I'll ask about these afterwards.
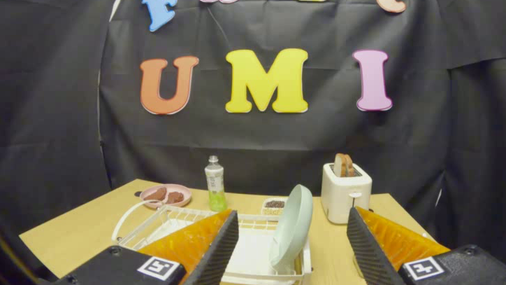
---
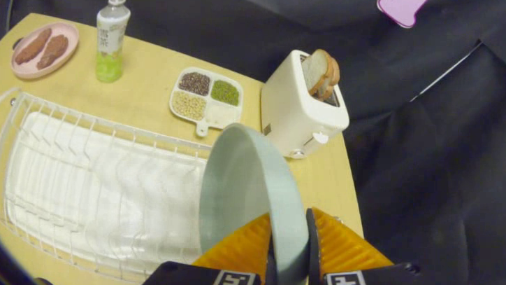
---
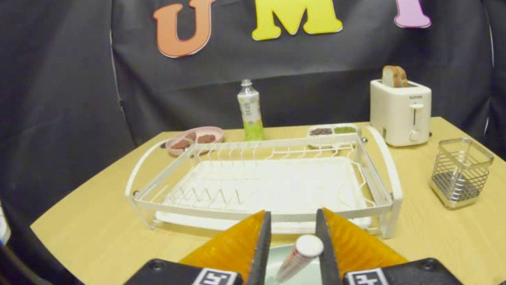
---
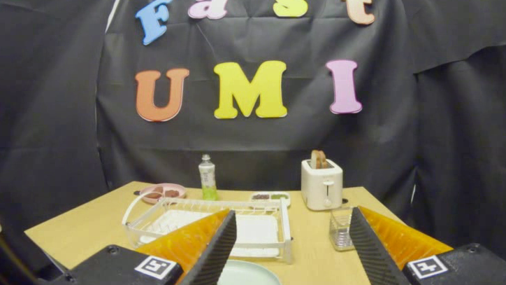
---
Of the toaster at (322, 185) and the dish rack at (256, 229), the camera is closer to the dish rack.
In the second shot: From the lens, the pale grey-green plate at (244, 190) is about 22.5 cm away.
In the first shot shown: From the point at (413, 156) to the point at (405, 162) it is 5.4 cm.
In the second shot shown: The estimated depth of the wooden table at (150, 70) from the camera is 50.2 cm.
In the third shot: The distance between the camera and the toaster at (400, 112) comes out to 44.9 cm.
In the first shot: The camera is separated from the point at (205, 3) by 87.6 cm.
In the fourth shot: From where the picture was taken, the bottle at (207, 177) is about 84.1 cm away.
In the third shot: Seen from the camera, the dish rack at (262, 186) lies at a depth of 44.7 cm.
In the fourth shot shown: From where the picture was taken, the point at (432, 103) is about 78.4 cm away.
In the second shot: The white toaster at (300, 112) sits 40.6 cm from the camera.
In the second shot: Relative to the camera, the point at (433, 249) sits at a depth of 49.2 cm.
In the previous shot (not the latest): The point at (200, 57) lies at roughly 83.6 cm from the camera.
